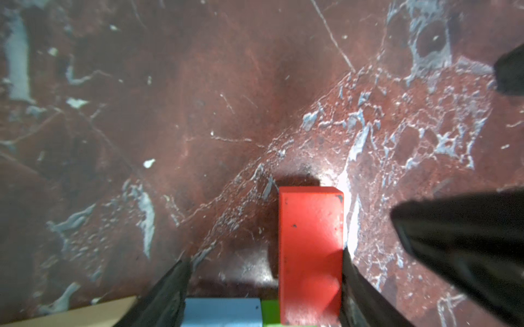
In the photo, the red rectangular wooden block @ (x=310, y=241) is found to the right of the gripper.
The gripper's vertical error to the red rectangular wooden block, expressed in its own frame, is 0.8 inches up.
